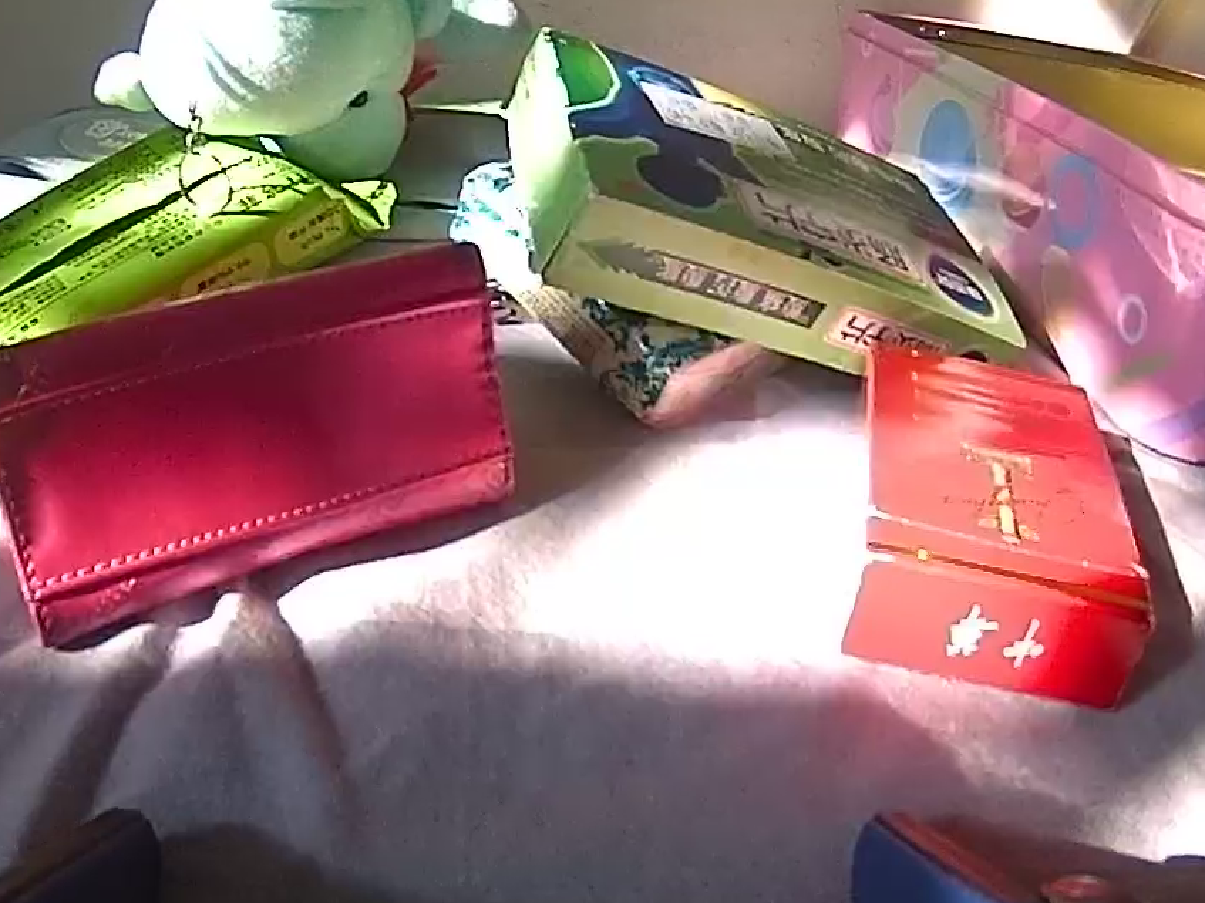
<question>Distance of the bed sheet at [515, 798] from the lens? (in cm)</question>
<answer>16 cm</answer>
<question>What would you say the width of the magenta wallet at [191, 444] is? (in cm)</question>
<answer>5 cm</answer>
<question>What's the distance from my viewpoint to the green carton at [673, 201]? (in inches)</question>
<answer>8 in</answer>
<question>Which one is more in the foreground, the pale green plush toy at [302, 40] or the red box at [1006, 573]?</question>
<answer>The red box</answer>
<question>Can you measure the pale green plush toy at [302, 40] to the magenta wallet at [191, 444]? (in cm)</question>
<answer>11 cm</answer>
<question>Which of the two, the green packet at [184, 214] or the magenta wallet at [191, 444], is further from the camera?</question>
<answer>The green packet</answer>
